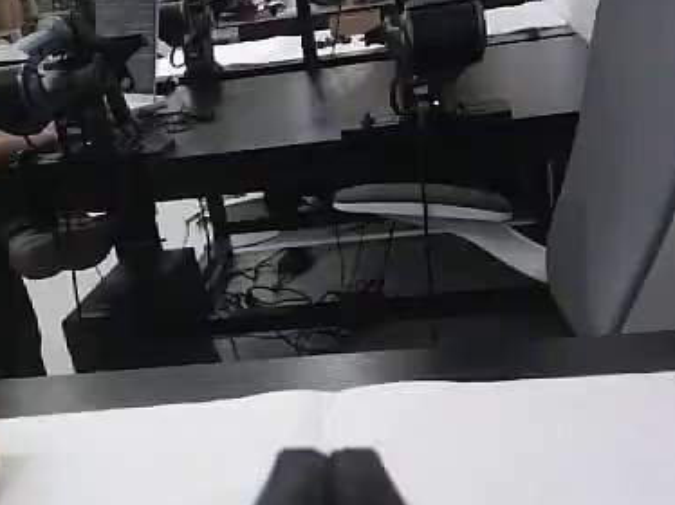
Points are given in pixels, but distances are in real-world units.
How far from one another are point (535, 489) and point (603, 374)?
13.4 cm

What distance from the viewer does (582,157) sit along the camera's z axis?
1.081m

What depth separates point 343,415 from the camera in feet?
1.819

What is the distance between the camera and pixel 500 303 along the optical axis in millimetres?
2255

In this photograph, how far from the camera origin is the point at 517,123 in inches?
51.06

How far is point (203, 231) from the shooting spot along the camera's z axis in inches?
116.27

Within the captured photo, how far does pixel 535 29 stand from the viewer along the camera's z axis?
1.973 m

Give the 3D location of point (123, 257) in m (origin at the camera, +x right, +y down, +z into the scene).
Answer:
(-0.486, 0.010, 2.006)

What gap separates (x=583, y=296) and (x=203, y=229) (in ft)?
6.802

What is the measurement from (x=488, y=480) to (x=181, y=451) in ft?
0.622

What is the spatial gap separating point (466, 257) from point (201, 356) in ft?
2.759

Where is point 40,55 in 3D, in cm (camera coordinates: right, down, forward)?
(-40.3, -26.8, 120.7)

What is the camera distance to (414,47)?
1042mm

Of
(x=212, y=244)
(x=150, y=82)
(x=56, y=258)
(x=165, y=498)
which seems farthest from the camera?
(x=212, y=244)

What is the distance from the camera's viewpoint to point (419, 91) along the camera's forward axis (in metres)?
1.300

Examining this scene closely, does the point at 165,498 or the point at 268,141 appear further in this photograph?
the point at 268,141

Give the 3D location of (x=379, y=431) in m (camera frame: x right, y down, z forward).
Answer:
(0.026, 0.108, 0.531)

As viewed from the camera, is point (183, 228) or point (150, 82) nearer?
point (150, 82)

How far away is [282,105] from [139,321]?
52.8 centimetres

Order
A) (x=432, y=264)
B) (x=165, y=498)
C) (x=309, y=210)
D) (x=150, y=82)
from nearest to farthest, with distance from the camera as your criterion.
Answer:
(x=165, y=498) < (x=150, y=82) < (x=432, y=264) < (x=309, y=210)

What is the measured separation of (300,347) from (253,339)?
150mm

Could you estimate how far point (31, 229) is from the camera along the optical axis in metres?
1.770
